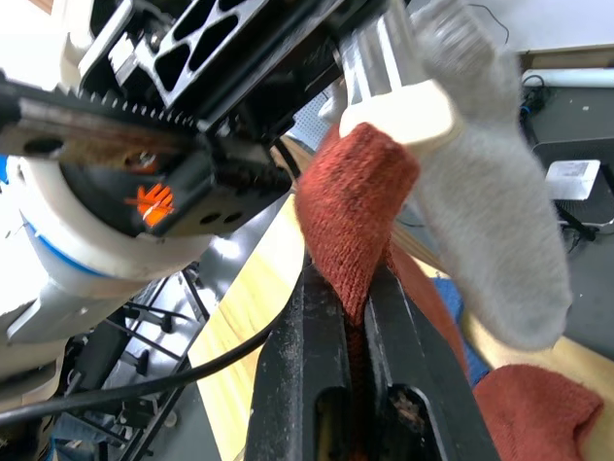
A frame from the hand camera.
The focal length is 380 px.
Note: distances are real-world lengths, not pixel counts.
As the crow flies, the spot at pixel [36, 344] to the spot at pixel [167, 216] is 11.5 cm.
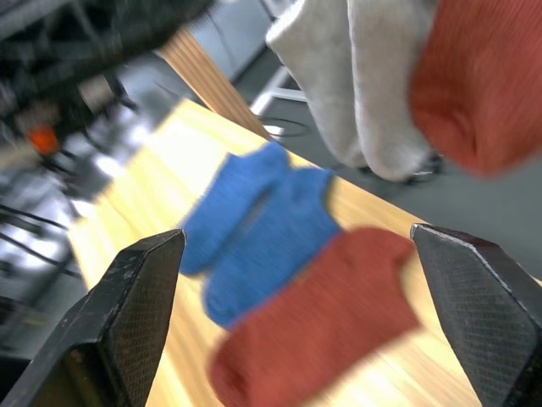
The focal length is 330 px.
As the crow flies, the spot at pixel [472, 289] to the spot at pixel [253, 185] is 29.5 cm.
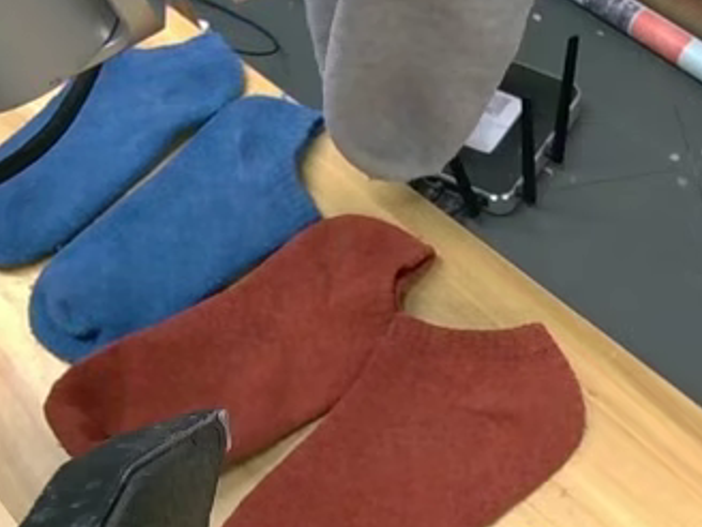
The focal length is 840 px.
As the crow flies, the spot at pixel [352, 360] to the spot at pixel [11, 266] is 19.2 cm.
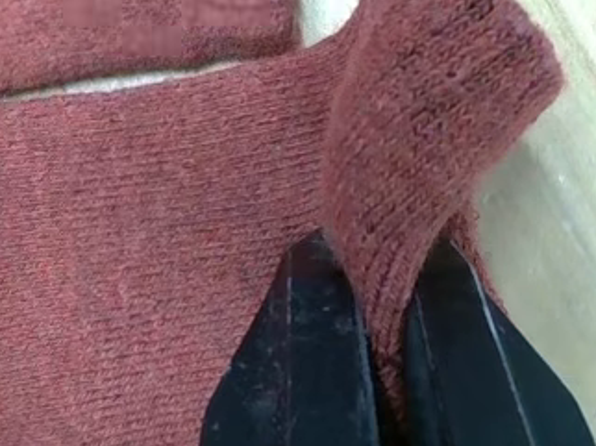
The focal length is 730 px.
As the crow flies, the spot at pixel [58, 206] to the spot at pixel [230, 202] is 2.6 cm.
